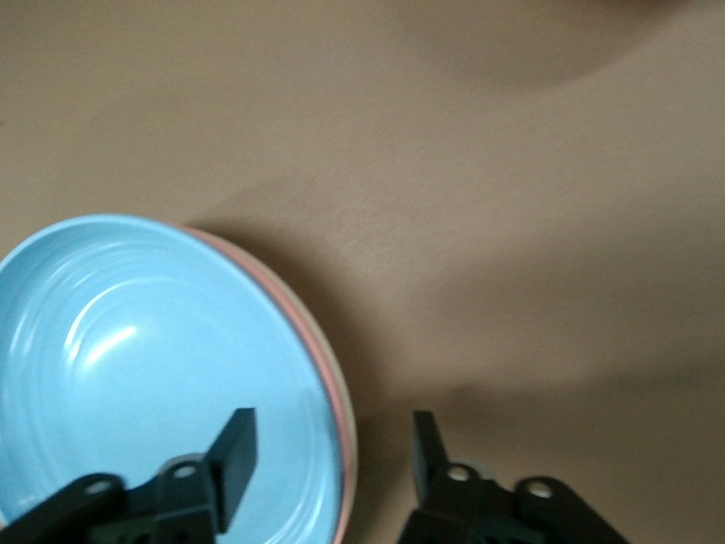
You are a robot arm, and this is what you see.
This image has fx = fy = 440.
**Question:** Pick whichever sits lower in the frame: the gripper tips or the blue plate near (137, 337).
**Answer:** the gripper tips

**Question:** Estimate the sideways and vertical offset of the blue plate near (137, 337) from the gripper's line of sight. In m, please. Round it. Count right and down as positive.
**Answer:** [-0.11, -0.02]

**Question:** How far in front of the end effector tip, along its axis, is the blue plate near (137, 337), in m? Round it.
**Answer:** 0.06

